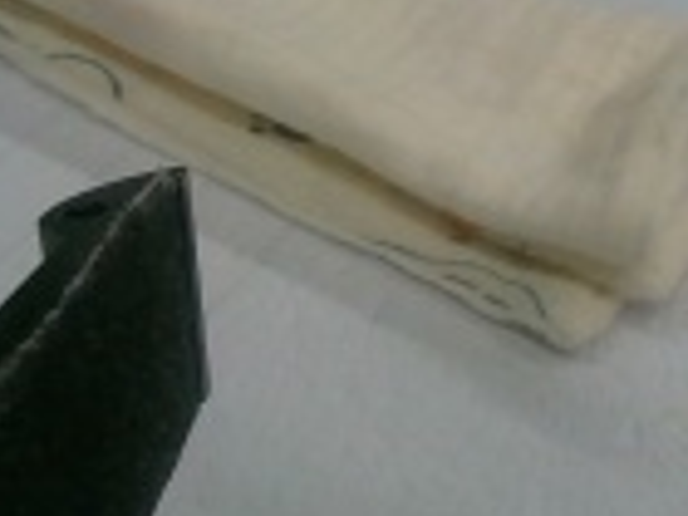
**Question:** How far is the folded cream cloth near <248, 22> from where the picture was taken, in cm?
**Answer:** approximately 20 cm

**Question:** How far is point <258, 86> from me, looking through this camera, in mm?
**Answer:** approximately 197 mm

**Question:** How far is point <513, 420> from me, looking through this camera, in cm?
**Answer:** approximately 17 cm

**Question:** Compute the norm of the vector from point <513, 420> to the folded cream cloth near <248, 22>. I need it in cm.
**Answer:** approximately 9 cm

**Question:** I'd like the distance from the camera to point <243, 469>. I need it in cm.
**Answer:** approximately 17 cm

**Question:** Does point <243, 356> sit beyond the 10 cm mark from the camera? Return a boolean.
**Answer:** true

